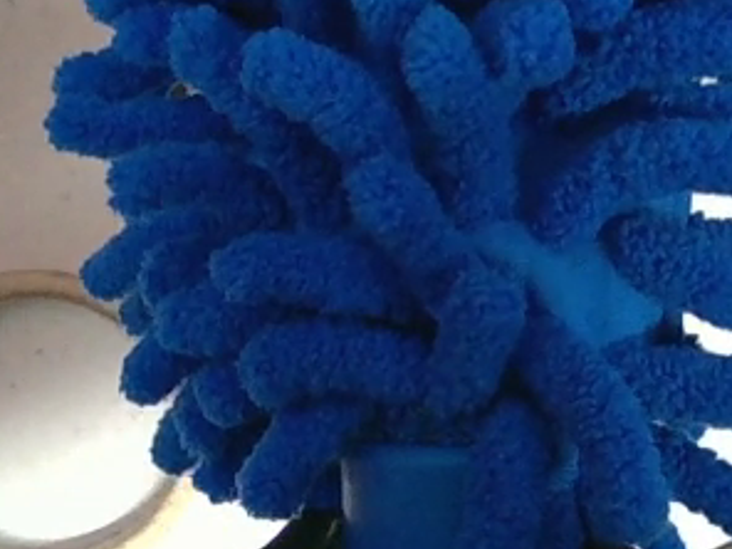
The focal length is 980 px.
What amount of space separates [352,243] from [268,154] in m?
0.014

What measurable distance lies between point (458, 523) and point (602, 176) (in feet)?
0.130

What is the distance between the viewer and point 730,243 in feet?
0.344

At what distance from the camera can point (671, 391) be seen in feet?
0.350

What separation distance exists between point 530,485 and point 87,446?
0.727 ft

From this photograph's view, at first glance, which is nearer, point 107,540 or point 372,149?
point 372,149

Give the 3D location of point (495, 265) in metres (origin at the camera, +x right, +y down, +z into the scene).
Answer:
(0.014, -0.001, 0.102)

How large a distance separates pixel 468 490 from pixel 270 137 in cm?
4.4

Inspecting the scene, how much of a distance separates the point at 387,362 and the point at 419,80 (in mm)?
29

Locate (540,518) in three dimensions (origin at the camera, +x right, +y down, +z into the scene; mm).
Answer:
(18, 26, 100)

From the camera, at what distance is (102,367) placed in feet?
0.970

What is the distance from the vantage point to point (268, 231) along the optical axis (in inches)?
4.35

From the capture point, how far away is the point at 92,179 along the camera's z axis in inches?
11.74

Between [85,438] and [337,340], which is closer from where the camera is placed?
[337,340]

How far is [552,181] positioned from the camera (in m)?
0.103

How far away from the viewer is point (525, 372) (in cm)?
10.2

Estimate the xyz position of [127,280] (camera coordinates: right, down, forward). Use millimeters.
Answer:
(-30, 1, 129)

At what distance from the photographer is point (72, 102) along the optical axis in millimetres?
123

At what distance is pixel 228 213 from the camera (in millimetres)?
116

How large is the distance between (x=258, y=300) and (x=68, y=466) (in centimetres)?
20.8
